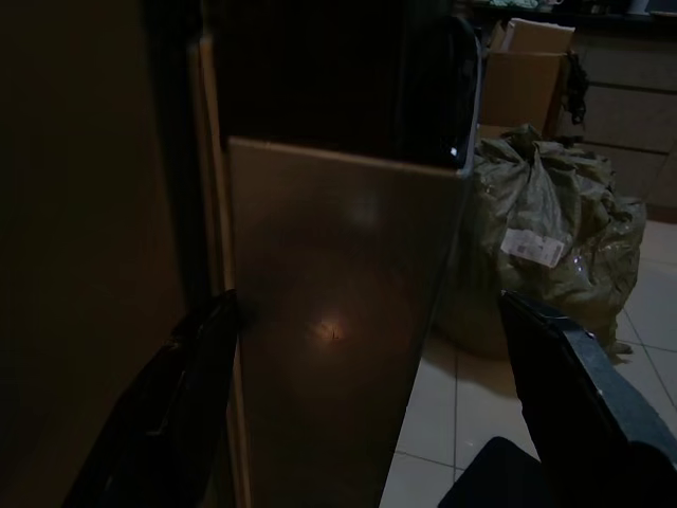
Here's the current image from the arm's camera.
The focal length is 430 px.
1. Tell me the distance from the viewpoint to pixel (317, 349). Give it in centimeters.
Estimated at 11.1 cm.
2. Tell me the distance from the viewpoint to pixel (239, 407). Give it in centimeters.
Estimated at 13.0 cm.
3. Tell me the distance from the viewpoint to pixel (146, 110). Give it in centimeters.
Estimated at 9.0 cm.
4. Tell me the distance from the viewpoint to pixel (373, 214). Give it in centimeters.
Estimated at 8.7 cm.
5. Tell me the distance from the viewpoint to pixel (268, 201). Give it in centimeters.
Estimated at 9.0 cm.
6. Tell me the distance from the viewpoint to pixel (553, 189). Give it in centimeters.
Estimated at 101.5 cm.
